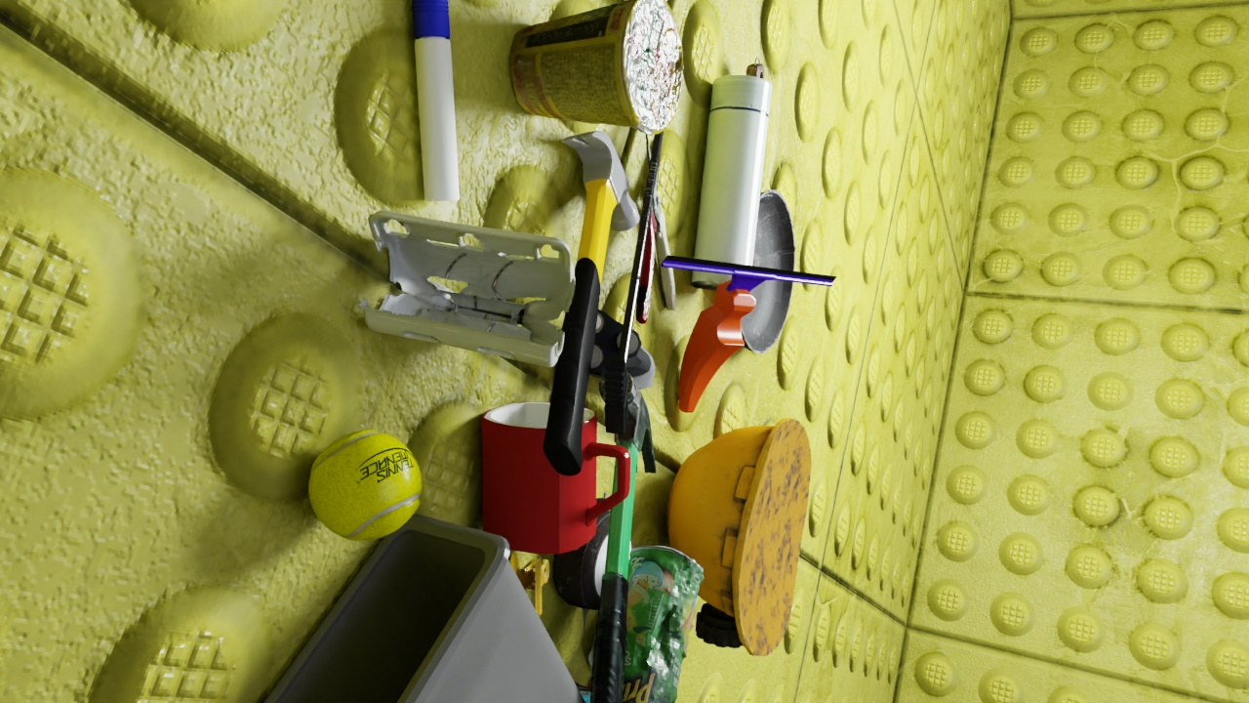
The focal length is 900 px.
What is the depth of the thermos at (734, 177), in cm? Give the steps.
Opposite edges: (754, 64), (733, 264)
Physical size parallel to the image plane ≈ 22.0 cm
Apparent size = √((754 - 733)² + (264 - 64)²) = 201 px
Distance from the camera = focal length × physical size / apparent size = 900 × 22.0 / 201 = 98.5 cm
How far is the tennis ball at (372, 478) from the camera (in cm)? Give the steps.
Opposite edges: (308, 484), (422, 484)
Physical size parallel to the image plane ≈ 6.9 cm
Apparent size = 422 - 308 = 114 px
Distance from the camera = focal length × physical size / apparent size = 900 × 6.9 / 114 = 54.5 cm
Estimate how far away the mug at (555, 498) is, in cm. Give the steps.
Opposite edges: (546, 402), (546, 555)
Physical size parallel to the image plane ≈ 11.7 cm
Apparent size = 555 - 402 = 153 px
Distance from the camera = focal length × physical size / apparent size = 900 × 11.7 / 153 = 68.8 cm
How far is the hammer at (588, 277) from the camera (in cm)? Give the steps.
Opposite edges: (599, 131), (579, 470)
Physical size parallel to the image plane ≈ 25.8 cm
Apparent size = √((599 - 579)² + (470 - 131)²) = 340 px
Distance from the camera = focal length × physical size / apparent size = 900 × 25.8 / 340 = 68.3 cm
